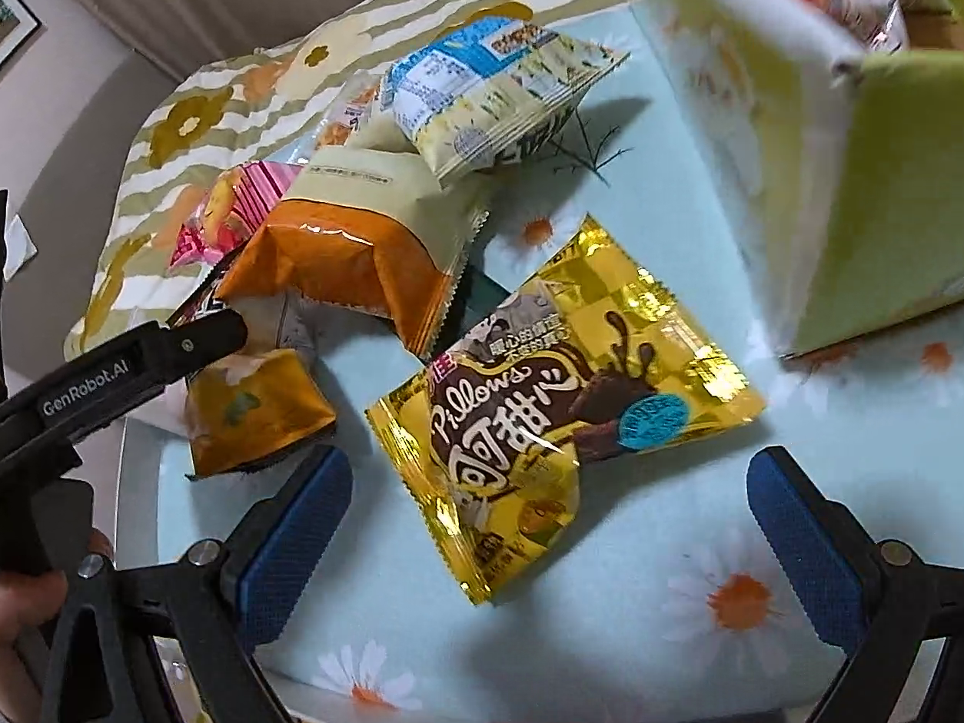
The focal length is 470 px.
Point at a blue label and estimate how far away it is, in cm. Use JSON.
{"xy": [658, 418], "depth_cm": 13.0}
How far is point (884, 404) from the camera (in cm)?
13.5
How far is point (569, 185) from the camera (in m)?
0.226
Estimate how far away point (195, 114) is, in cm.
93.4
